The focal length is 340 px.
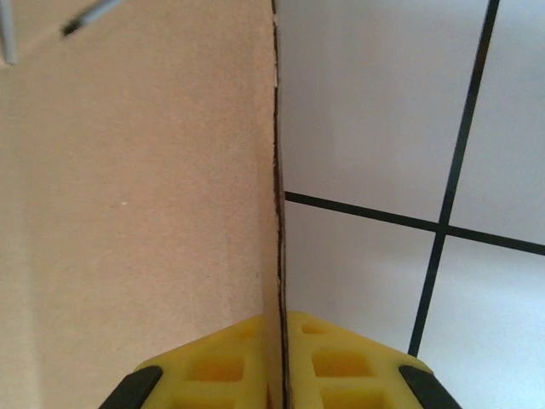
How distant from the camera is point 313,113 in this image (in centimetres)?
14.8

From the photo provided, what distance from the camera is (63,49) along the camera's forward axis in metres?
0.181

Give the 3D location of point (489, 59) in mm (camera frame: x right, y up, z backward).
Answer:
(86, 59, -131)

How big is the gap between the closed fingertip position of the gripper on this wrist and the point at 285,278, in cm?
5.9

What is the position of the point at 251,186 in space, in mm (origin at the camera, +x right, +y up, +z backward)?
(-10, 10, -156)

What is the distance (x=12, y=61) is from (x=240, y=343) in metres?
0.211

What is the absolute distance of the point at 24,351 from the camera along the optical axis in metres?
0.190

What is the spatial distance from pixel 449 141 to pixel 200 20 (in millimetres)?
126

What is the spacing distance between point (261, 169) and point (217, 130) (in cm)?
2.9

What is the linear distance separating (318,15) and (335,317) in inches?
5.20

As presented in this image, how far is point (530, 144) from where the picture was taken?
0.128m

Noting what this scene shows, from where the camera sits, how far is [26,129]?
0.188 meters

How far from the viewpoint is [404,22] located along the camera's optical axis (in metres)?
0.139

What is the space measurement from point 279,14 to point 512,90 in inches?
4.01

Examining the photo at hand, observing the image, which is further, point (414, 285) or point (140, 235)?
point (140, 235)

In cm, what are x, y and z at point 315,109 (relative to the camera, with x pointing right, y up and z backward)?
(1.9, 4.3, -14.7)

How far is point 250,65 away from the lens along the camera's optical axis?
0.508 ft

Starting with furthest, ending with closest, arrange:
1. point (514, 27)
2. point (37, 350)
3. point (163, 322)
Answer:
point (37, 350) > point (163, 322) > point (514, 27)

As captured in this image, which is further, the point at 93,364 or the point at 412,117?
the point at 93,364

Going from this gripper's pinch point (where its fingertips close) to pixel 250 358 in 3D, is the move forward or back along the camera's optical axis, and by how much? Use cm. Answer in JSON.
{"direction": "back", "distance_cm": 2.6}

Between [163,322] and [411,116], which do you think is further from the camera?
[163,322]

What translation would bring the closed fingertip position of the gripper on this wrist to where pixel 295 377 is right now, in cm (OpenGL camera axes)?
(0.2, 0.3, 3.2)

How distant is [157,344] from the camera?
0.551 ft

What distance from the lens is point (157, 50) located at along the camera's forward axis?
0.167m

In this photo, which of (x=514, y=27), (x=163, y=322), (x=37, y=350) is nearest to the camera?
(x=514, y=27)

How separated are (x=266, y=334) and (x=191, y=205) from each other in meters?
0.099

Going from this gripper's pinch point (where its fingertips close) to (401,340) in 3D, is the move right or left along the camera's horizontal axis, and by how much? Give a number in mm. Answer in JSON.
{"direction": "right", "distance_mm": 52}
